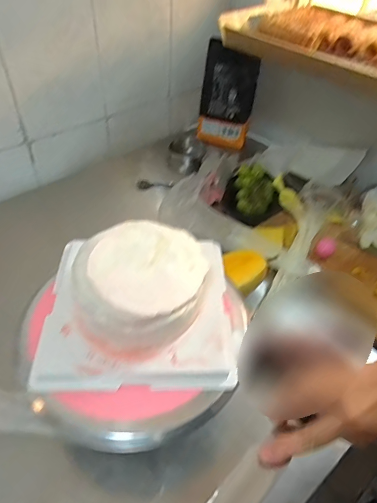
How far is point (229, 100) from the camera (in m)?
0.948
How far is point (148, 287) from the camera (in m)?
0.408
